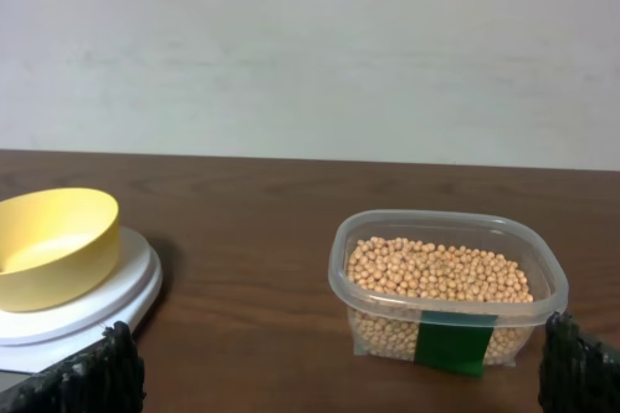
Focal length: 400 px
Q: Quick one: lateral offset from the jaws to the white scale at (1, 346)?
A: 23.7cm to the left.
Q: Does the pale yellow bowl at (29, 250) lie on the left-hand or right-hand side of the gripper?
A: Left, as far as I can tell.
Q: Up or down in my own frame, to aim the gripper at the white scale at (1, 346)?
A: Move down.
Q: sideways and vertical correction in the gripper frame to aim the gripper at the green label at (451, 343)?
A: It's 7.9cm to the right and 11.5cm down.
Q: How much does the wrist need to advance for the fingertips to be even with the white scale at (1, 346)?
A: 14.8cm from the fingertips.
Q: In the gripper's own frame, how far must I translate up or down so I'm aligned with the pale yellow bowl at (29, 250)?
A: The gripper should go 9.0cm down.
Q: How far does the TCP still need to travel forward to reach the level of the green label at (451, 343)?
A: The green label at (451, 343) is 14.0cm ahead.
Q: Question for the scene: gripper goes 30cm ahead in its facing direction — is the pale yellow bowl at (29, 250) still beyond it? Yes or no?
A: No.
